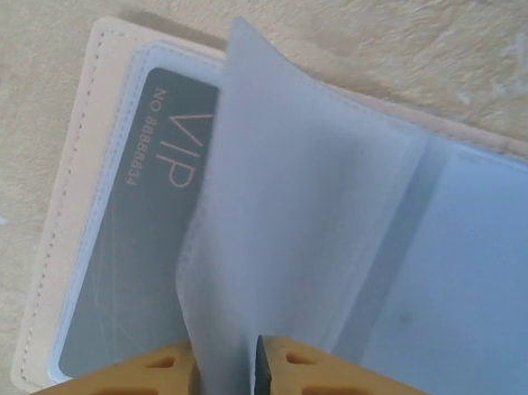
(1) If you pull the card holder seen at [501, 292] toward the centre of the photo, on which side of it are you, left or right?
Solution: left
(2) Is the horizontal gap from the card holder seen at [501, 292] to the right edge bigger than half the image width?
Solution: no
